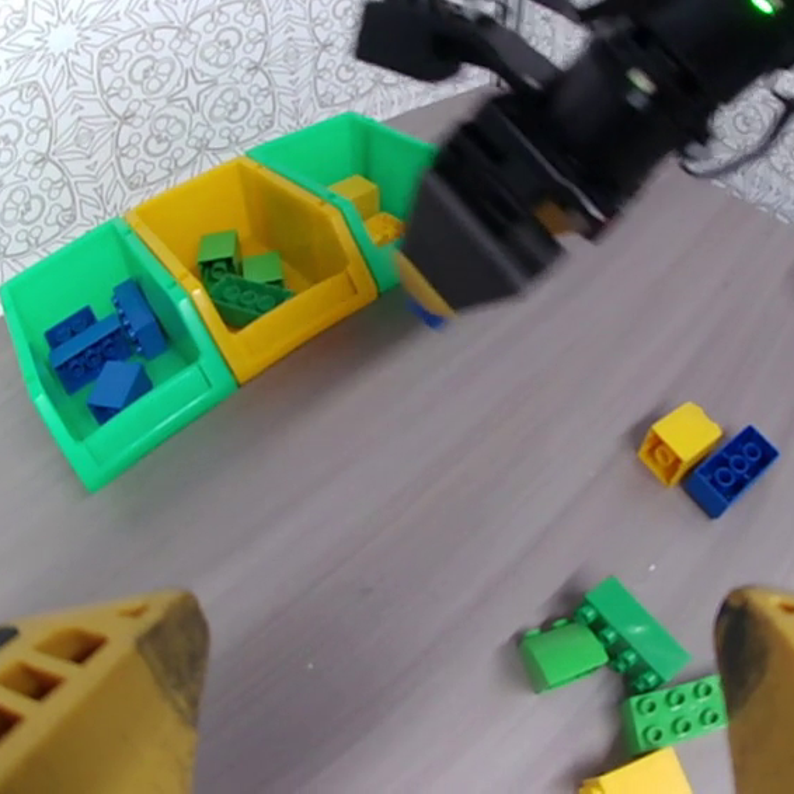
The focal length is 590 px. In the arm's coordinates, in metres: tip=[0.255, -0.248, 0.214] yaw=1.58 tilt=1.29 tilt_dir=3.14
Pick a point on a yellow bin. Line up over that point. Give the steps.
Yellow bin: at (295, 323)
Spot straight below the gripper: (432, 754)
Error right in the picture ≈ -0.096 m
Error up in the picture ≈ 0.254 m
Picture right, in the arm's axes = (cos(yaw), sin(yaw)) = (cos(1.58), sin(1.58)) = (-0.009, 1.000)
Picture up, in the arm's axes = (-sin(yaw), cos(yaw)) = (-1.000, -0.009)
Move = error right × picture right + error up × picture up = -0.096 × (-0.009, 1.000) + 0.254 × (-1.000, -0.009) = (-0.253, -0.098) m
Target = tip + move = (0.255, -0.248) + (-0.253, -0.098) = (0.002, -0.346) m
Distance to move = √((-0.253)² + (-0.098)²) = 0.271 m
Lined up to begin with (within 0.02 m)? 0.271 ≥ 0.02, so no
